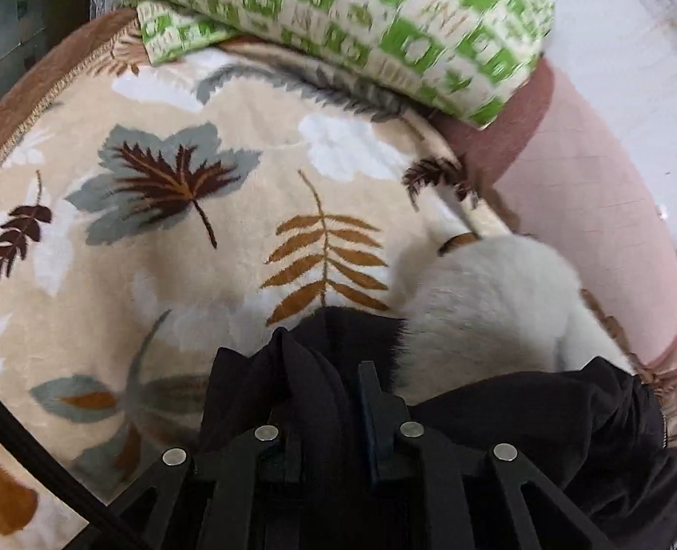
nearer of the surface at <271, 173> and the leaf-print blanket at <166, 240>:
The leaf-print blanket at <166, 240>
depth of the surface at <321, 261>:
22.1 cm
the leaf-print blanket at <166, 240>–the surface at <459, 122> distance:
31.2 cm
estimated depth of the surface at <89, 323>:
14.1 cm
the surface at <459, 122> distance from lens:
29.2 cm
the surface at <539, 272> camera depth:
17.7 cm
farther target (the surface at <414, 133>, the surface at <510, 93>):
The surface at <414, 133>
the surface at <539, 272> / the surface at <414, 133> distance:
18.8 cm
